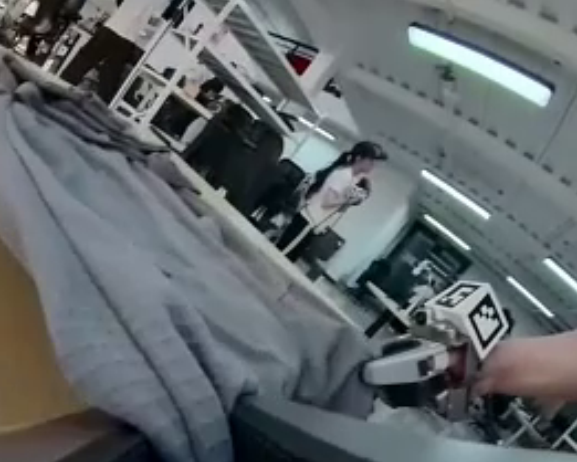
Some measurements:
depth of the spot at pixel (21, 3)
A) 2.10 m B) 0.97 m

A

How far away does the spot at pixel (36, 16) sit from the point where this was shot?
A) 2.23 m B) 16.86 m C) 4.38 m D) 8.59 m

A

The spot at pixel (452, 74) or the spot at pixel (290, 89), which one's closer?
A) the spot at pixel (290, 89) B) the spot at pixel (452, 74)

B

